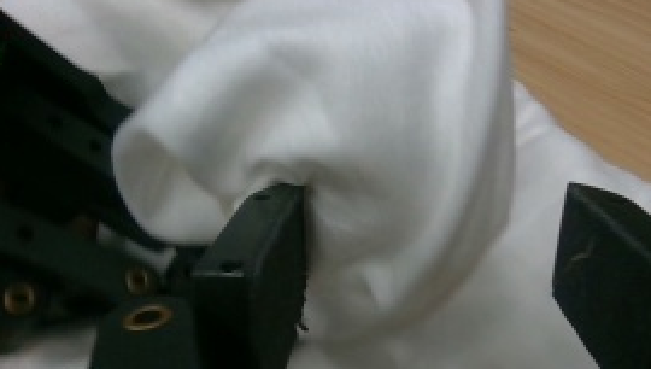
Prompt: What's the camera's distance to the spot at pixel <481, 59>?
Response: 4.0 inches

Prompt: In this image, which is closer: the spot at pixel <251, 157> or the spot at pixel <107, 285>?
Response: The spot at pixel <251, 157>

Prompt: Which is farther away in this picture, the spot at pixel <348, 198> or the spot at pixel <577, 85>?
Response: The spot at pixel <577, 85>

